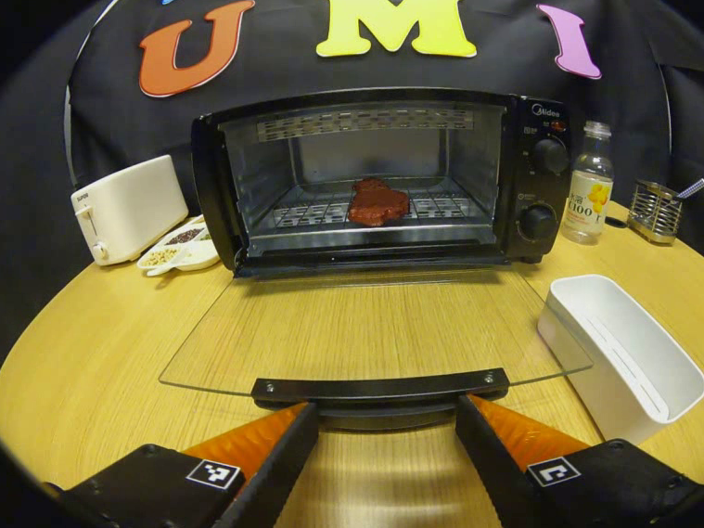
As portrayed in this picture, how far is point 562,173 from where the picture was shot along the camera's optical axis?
199 mm

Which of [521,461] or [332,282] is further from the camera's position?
[332,282]

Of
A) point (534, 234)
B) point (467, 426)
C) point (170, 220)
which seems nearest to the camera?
point (467, 426)

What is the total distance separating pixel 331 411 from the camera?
0.140 m

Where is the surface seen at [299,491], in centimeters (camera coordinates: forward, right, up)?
(11.0, -3.4, -13.4)

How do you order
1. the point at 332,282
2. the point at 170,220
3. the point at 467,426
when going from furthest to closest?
the point at 170,220 > the point at 332,282 > the point at 467,426

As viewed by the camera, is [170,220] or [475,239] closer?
[475,239]

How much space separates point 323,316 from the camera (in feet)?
0.796

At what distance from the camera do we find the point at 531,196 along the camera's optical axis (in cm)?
21.6

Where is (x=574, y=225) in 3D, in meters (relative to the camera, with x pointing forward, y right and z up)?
(0.299, 0.282, 0.060)

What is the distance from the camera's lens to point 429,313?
9.09 inches

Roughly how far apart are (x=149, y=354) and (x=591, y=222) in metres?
0.512

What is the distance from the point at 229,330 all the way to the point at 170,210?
377 mm

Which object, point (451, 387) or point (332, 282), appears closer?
point (451, 387)

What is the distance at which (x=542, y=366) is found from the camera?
0.160 metres

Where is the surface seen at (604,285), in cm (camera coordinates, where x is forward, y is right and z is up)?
(16.4, 18.9, -1.6)

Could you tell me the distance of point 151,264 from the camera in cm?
34.1

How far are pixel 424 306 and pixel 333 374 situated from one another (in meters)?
0.101

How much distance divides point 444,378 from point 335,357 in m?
0.084

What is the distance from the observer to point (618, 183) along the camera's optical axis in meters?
0.521

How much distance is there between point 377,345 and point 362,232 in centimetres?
11.5

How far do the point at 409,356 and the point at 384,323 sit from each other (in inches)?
1.68

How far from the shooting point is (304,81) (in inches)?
18.83
